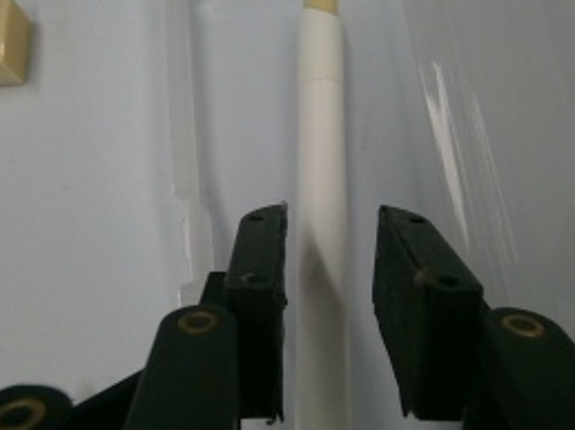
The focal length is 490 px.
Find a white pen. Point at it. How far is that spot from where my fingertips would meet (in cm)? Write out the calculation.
Where the fingertips would meet: pixel (320, 237), depth ≈ 11.2 cm
White pen: pixel (324, 404), depth ≈ 9.8 cm
Forward = object depth - fingertip depth = 9.8 - 11.2 = -1.4 cm
Right of the fingertips ≈ 0.0 cm
Down from the fingertips ≈ 3.3 cm
Distance = sqrt(forward^2 + right^2 + down^2) = sqrt((-1.4)^2 + 0.0^2 + 3.3^2) = 3.6 cm
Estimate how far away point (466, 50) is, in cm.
14.4
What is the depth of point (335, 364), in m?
0.096
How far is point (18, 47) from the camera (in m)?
0.142
